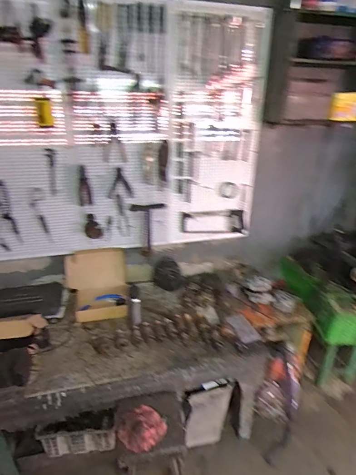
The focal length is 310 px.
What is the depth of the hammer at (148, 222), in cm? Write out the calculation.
Opposite edges: (163, 203), (146, 253)
Real size across the line of sight ≈ 30.2 cm
Apparent size = √((163 − 146)² + (253 − 203)²) = 53 px
Distance from the camera = focal length × real size ÷ apparent size = 310 × 30.2 ÷ 53 = 176.6 cm
